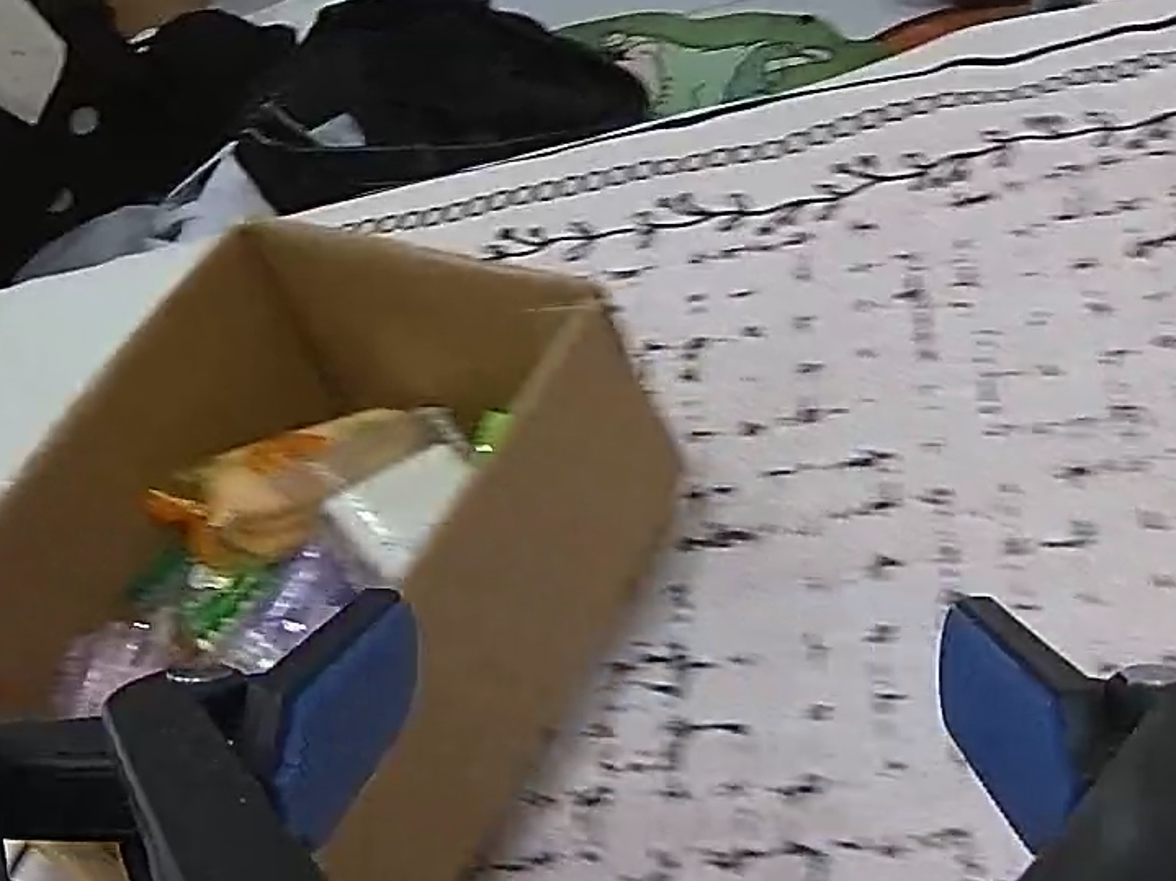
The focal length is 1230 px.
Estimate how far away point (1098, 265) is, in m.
0.403
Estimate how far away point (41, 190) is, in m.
1.374
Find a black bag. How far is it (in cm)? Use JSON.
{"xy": [398, 87], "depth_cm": 113.9}
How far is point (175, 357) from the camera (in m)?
0.387
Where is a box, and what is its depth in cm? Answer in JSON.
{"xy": [298, 324], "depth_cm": 42.7}
